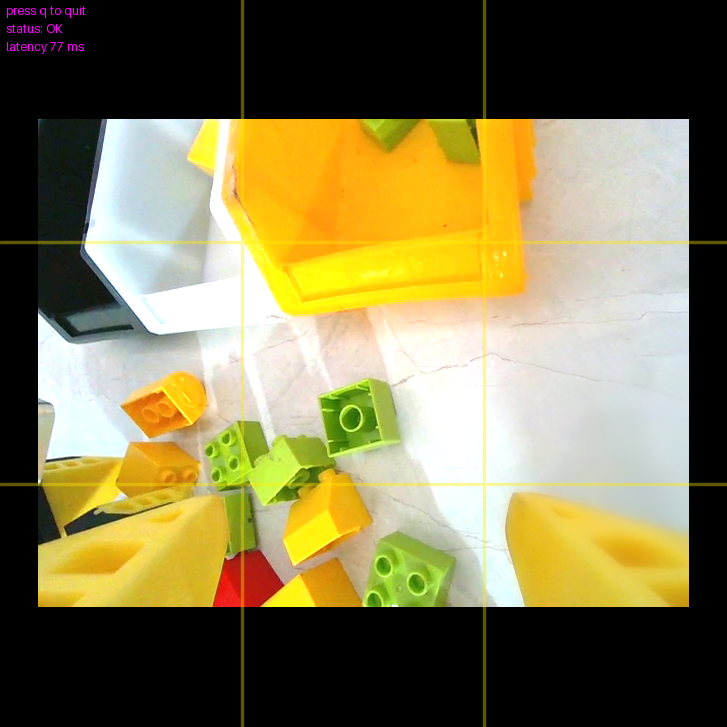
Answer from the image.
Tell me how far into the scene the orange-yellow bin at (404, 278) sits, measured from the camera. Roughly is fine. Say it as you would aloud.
seventeen centimetres

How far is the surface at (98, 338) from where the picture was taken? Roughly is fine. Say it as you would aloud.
thirty-one centimetres

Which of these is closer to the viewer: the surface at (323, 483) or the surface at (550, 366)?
the surface at (550, 366)

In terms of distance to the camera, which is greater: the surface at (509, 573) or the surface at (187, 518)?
the surface at (509, 573)

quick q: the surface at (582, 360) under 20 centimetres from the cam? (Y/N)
Y

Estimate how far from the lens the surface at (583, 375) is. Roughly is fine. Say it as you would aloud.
seventeen centimetres

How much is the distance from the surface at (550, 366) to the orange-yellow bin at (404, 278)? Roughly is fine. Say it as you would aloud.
seven centimetres

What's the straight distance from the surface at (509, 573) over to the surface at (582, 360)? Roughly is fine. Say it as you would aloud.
ten centimetres

